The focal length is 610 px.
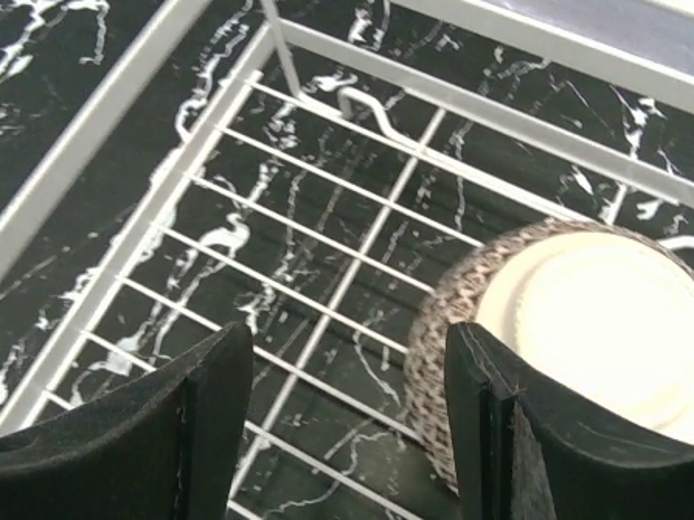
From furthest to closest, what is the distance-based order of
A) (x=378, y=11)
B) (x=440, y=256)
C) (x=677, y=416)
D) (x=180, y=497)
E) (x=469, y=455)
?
(x=378, y=11) → (x=440, y=256) → (x=677, y=416) → (x=469, y=455) → (x=180, y=497)

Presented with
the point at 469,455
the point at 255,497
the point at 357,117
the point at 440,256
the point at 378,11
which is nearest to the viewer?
the point at 469,455

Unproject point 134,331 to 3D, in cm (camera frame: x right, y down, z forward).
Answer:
(-10.1, 3.4, 29.6)

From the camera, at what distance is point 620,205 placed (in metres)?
0.29

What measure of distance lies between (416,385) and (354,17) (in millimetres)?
231

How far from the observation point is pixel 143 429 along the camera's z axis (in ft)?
0.27

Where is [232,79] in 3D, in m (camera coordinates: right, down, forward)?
(-0.050, -0.078, 0.269)

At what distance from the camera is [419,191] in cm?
30.4

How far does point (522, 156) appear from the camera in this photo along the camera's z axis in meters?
0.30

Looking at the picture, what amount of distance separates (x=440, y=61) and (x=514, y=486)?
28.2cm

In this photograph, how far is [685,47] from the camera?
0.30 metres

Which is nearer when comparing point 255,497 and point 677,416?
point 677,416

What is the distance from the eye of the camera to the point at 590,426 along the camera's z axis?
7.9 centimetres

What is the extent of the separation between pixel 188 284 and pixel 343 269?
0.249 ft

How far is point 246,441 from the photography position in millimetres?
271

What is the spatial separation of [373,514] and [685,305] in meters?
0.15

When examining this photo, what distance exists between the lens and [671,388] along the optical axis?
0.524 ft

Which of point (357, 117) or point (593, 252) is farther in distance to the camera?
point (357, 117)

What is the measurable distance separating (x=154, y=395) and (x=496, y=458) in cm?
5.6

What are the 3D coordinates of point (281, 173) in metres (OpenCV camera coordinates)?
(-0.033, -0.045, 0.317)

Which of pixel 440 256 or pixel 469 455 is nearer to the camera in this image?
pixel 469 455

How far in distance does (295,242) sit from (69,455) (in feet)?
0.78

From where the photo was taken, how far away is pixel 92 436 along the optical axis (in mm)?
78
